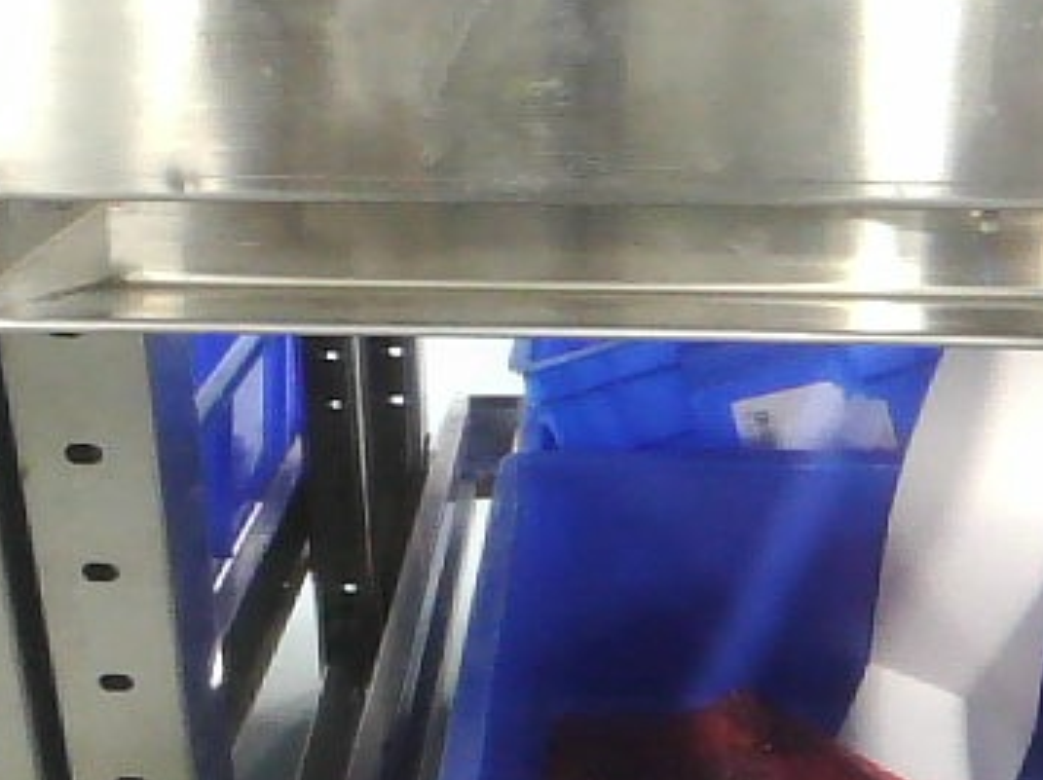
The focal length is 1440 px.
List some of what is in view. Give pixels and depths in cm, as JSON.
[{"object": "perforated steel shelf upright", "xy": [13, 541], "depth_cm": 51.0}]
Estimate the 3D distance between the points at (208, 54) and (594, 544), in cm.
67.7
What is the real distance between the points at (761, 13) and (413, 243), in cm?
10.1
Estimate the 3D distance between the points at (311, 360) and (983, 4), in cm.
101.2
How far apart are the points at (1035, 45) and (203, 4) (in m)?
0.171
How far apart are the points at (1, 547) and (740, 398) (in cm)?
54.3
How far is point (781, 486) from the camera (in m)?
0.903
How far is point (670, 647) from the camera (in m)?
0.933
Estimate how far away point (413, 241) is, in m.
0.342
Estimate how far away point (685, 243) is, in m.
0.336
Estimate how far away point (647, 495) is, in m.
0.916
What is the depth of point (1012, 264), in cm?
33.3
